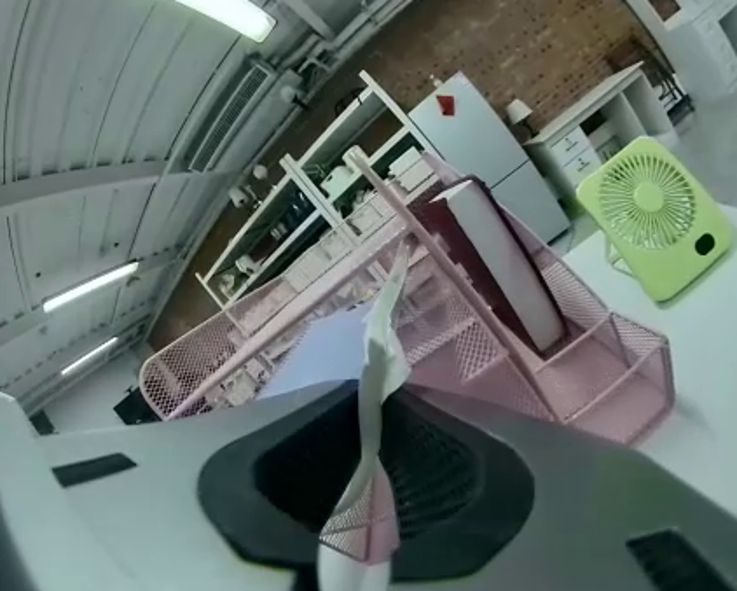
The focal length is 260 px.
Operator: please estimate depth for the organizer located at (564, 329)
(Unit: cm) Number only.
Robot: 27
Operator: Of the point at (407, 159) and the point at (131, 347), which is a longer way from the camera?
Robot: point at (131, 347)
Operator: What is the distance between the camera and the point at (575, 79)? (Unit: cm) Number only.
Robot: 153
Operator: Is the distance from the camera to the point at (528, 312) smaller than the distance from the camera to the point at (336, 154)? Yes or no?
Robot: Yes
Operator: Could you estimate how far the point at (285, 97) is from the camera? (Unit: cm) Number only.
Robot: 185
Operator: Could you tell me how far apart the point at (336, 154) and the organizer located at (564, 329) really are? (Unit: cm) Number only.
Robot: 268
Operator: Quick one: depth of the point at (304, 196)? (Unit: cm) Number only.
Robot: 222
